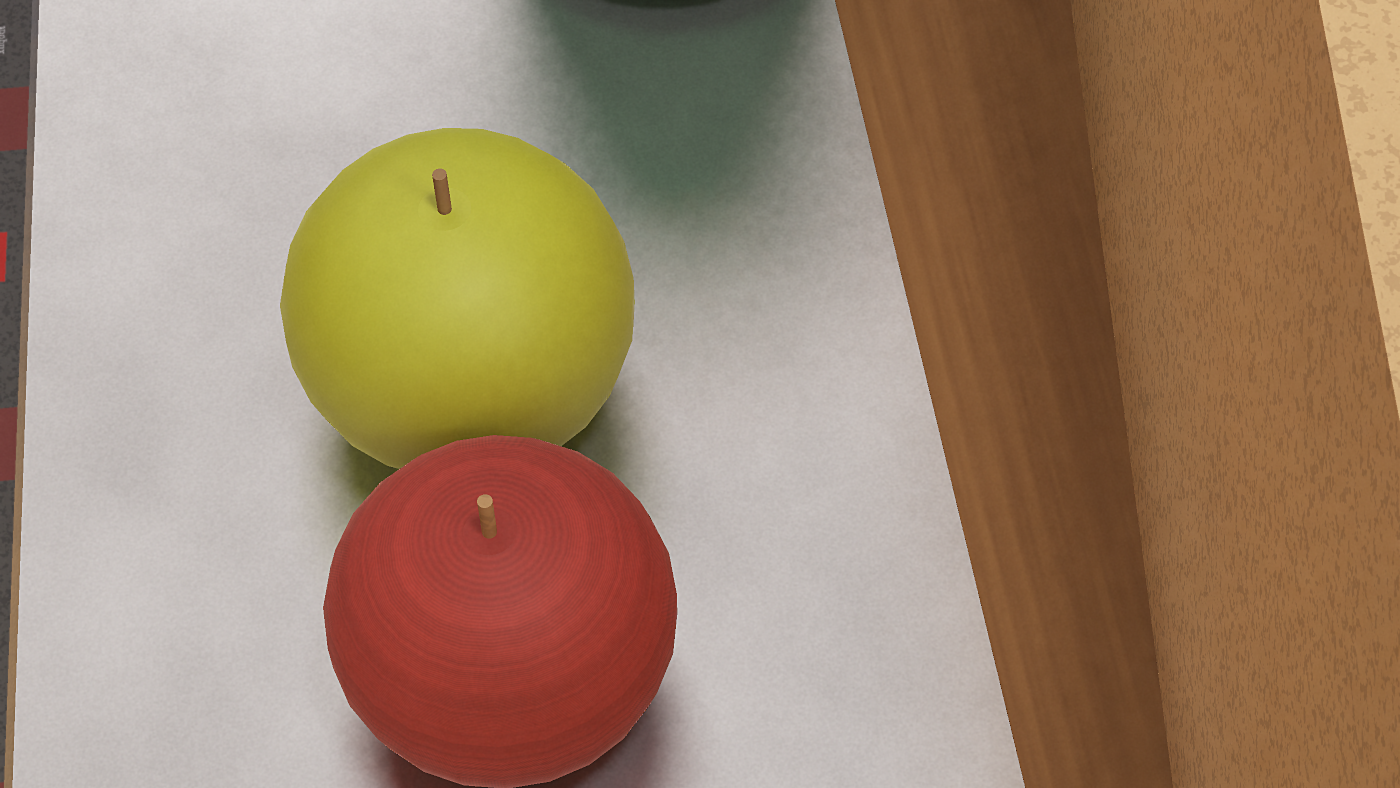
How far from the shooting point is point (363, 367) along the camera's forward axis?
0.476 m

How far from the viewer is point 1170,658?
481 mm

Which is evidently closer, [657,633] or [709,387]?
[657,633]

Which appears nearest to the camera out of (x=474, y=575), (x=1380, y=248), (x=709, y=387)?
(x=1380, y=248)

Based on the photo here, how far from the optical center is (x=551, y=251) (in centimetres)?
47.8

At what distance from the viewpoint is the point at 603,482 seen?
1.517 ft

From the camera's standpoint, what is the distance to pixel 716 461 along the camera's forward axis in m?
0.519

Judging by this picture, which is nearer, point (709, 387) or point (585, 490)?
point (585, 490)

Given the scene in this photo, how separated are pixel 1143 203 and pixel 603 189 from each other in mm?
115

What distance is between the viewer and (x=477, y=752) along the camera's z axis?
0.450 meters

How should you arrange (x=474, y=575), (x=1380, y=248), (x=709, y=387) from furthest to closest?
(x=709, y=387), (x=474, y=575), (x=1380, y=248)

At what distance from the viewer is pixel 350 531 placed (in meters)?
0.461

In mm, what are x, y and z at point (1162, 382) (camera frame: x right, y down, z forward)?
(81, -2, 481)

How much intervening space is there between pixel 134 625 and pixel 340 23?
0.144m

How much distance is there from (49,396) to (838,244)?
15.7 centimetres

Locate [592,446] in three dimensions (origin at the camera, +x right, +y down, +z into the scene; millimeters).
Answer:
(-20, 10, 521)

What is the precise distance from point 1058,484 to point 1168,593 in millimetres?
41

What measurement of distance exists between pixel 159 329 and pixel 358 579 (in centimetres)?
10.6

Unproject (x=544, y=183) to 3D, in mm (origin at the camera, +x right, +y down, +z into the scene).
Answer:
(-28, -37, 486)

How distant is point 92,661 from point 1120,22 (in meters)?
0.224

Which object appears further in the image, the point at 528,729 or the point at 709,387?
the point at 709,387

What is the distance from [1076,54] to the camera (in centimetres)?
56.9

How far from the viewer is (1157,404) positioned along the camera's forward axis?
1.596ft
